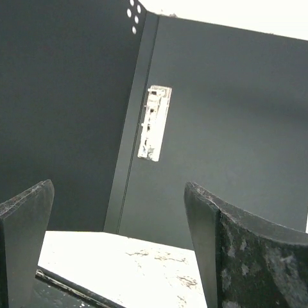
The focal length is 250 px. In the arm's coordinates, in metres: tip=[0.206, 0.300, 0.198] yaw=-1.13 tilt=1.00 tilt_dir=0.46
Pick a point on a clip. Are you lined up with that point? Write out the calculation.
Clip: pixel (152, 122)
Going straight down, the gripper lands at: (129, 188)
Gap right in the image ≈ 0.034 m
Gap up in the image ≈ 0.087 m
Image right, in the arm's axes = (cos(yaw), sin(yaw)) = (cos(-1.13), sin(-1.13)) = (0.427, -0.904)
Image up, in the arm's axes = (-sin(yaw), cos(yaw)) = (0.904, 0.427)
Move = gap right × image right + gap up × image up = 0.034 × (0.427, -0.904) + 0.087 × (0.904, 0.427) = (0.093, 0.006) m
Target = tip + move = (0.206, 0.300) + (0.093, 0.006) = (0.299, 0.306) m
Distance to move = √(0.093² + 0.006²) = 0.093 m
Lined up (within 0.02 m)? 0.093 ≥ 0.02, so no
